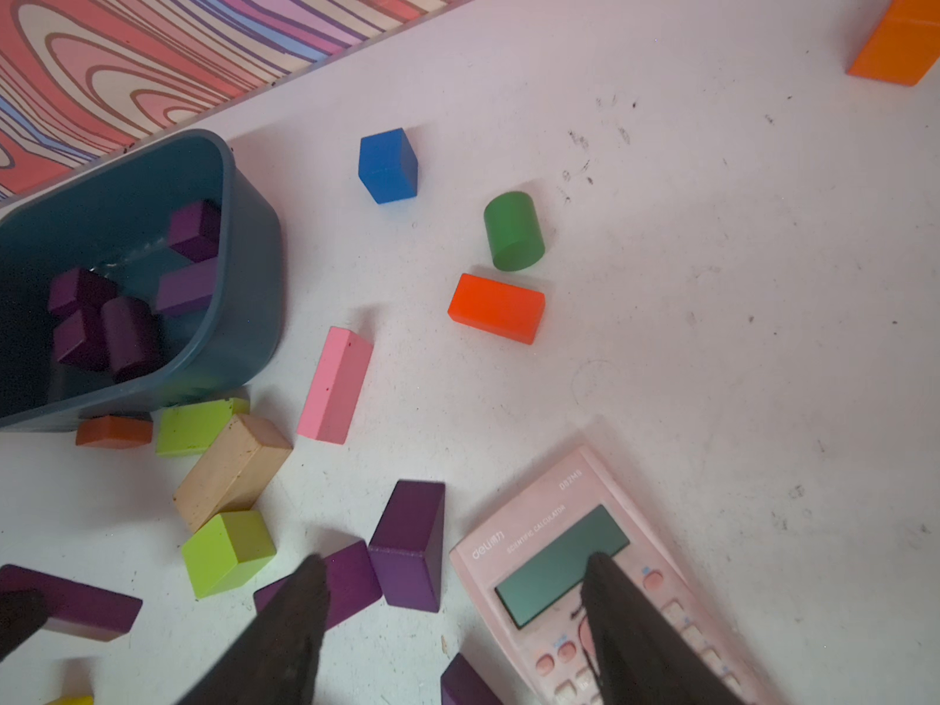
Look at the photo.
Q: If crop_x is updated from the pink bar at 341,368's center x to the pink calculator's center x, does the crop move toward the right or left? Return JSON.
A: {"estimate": "right"}
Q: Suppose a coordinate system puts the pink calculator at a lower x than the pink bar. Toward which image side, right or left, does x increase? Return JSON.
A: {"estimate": "left"}
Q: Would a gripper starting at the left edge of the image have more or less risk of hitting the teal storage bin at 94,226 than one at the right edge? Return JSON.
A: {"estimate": "more"}
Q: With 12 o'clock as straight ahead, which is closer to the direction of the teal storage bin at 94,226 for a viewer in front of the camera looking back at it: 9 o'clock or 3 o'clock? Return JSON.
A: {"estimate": "3 o'clock"}
